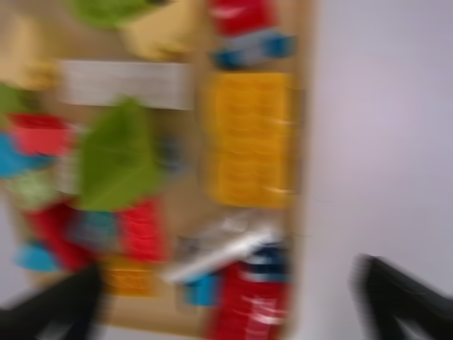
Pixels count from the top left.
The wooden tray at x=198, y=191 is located 5.7 in from the end effector's fingertips.
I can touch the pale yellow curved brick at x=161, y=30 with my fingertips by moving 1.7 in to the left, 3.0 in up and 4.7 in forward.
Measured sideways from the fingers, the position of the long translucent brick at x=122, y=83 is 3.2 in to the left.
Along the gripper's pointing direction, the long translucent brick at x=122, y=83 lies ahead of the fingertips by 5.5 in.
